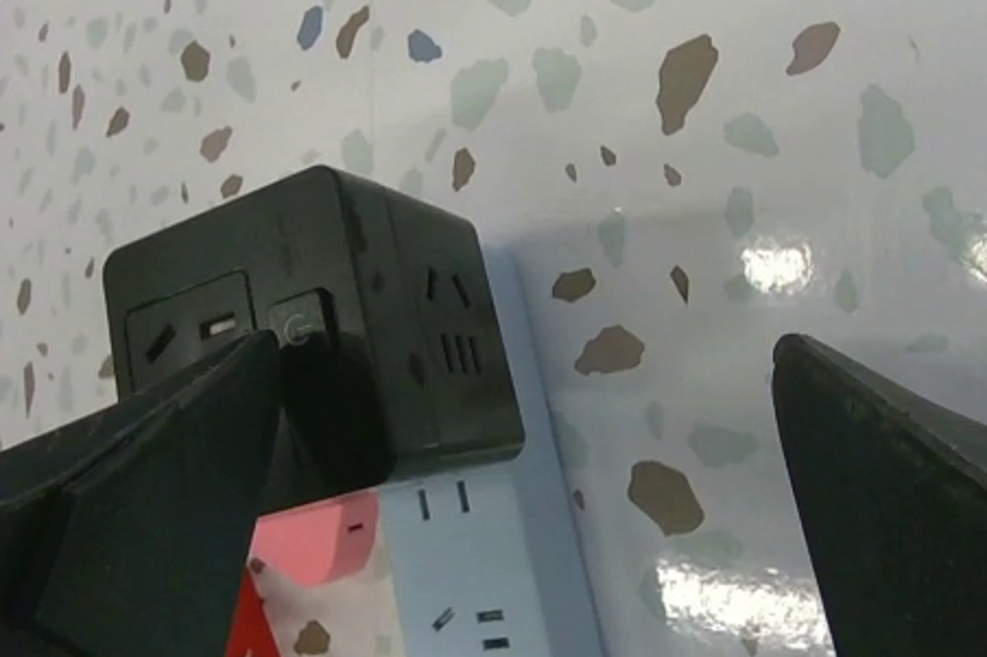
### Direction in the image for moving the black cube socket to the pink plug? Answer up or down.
down

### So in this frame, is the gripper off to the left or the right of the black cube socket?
right

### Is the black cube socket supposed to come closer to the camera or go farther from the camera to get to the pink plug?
farther

